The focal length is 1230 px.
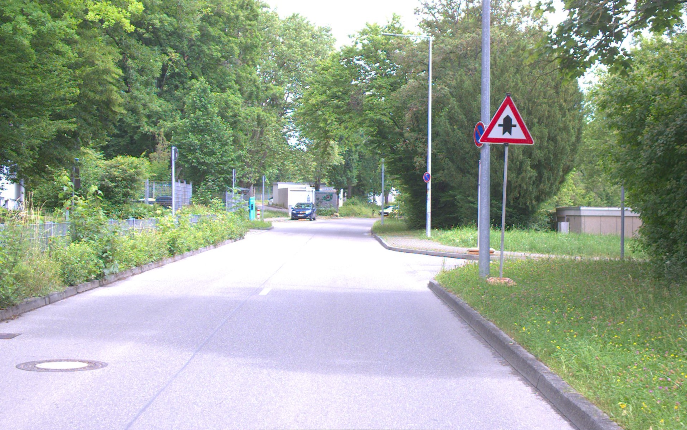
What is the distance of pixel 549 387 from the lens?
9.72 metres

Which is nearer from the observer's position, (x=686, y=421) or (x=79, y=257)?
(x=686, y=421)

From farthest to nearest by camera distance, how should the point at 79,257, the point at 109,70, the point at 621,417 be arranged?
the point at 109,70 → the point at 79,257 → the point at 621,417

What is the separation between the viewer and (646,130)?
2035 cm

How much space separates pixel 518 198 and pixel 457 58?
944 cm

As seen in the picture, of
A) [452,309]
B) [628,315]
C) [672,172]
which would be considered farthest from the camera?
[672,172]

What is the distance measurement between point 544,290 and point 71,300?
6664mm

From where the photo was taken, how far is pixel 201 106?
7391cm

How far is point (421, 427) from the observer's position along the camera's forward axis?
8.21 metres

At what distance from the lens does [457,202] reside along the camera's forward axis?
66.6 meters

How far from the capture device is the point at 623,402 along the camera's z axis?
321 inches

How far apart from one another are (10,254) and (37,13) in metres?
20.9

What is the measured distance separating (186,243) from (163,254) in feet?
9.87

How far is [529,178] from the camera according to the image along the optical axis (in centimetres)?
5128

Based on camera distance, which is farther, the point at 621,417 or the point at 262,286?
the point at 262,286

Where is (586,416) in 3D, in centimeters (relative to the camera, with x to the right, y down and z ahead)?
(165, 137, 823)

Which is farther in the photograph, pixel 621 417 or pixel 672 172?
pixel 672 172

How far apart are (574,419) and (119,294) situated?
36.8ft

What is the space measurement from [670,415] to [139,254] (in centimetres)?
1703

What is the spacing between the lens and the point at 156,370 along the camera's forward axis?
34.8ft

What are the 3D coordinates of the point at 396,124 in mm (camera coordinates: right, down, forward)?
(2924, -4536, 65016)

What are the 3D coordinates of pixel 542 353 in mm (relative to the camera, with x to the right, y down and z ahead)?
(1813, 1277, 11024)

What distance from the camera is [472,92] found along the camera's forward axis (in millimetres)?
53781
